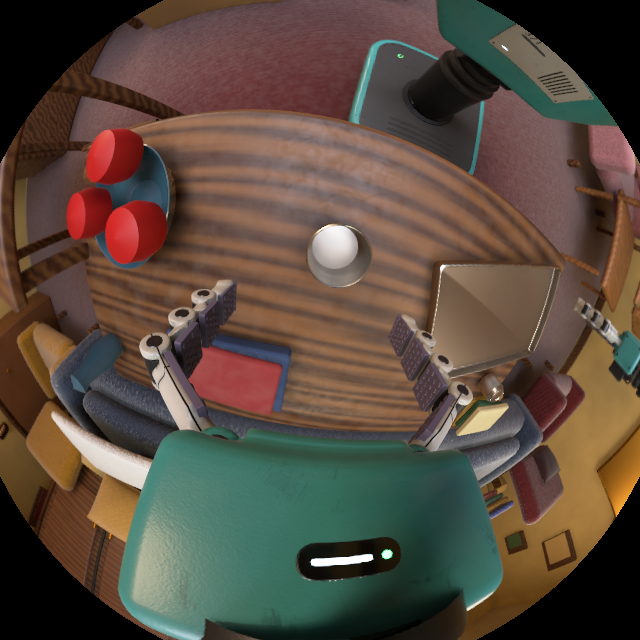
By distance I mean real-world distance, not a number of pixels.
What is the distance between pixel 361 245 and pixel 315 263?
8.6cm

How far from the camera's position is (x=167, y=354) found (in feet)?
0.224

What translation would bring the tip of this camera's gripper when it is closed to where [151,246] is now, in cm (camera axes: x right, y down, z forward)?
(-26.0, -10.8, 9.8)

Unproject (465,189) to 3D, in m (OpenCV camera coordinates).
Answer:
(0.300, -0.269, 0.313)

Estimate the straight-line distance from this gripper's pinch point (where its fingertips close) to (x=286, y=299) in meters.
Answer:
0.299

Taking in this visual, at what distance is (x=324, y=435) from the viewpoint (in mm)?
669

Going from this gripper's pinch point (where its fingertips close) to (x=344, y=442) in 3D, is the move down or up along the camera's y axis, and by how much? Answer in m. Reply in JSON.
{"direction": "down", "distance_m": 0.037}

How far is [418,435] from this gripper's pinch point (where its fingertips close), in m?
0.103

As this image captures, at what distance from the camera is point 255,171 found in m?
0.309

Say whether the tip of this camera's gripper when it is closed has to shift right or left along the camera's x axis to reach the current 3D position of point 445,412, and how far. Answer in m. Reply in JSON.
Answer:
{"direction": "right", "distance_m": 0.055}

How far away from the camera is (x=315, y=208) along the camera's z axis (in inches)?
13.74

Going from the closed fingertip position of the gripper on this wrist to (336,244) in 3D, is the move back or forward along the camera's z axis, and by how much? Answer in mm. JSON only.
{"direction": "forward", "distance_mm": 225}

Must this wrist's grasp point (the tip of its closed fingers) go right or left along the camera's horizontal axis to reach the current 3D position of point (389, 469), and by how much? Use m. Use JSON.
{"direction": "right", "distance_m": 0.017}

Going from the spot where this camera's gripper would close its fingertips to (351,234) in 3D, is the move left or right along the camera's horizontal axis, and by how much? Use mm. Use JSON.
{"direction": "right", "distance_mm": 59}

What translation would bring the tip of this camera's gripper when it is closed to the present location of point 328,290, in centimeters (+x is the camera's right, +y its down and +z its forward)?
(1.9, -5.3, 28.0)

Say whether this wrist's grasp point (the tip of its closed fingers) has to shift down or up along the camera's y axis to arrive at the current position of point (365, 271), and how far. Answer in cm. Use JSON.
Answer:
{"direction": "up", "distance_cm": 6.8}

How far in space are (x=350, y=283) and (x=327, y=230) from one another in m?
0.113

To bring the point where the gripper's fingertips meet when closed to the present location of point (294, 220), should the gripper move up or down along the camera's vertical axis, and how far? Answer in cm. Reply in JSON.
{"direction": "up", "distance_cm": 17.4}

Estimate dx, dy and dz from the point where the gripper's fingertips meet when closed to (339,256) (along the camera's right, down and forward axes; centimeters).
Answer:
(3.8, -11.2, 23.6)

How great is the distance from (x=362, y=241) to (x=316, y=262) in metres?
0.092
